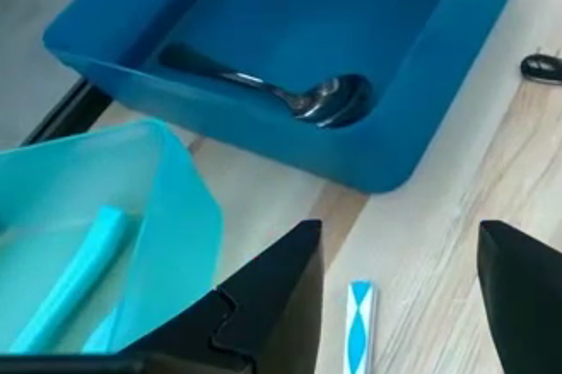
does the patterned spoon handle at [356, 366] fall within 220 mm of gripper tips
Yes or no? yes
